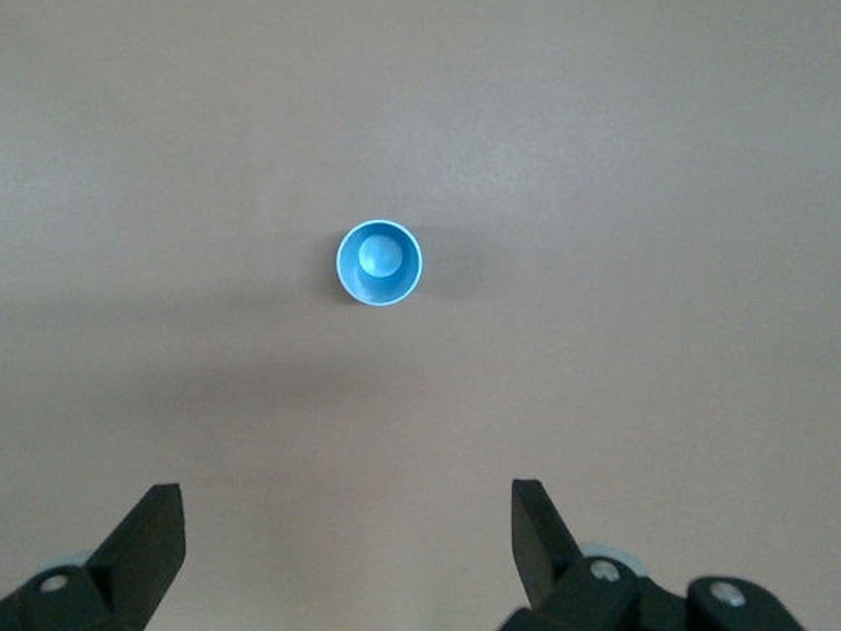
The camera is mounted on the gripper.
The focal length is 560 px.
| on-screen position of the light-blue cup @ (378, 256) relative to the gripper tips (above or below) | above |
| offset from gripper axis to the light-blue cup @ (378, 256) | right 0.9 cm, up 4.3 cm |
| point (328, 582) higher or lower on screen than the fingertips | lower |
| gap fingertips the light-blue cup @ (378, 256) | 45.0 cm |
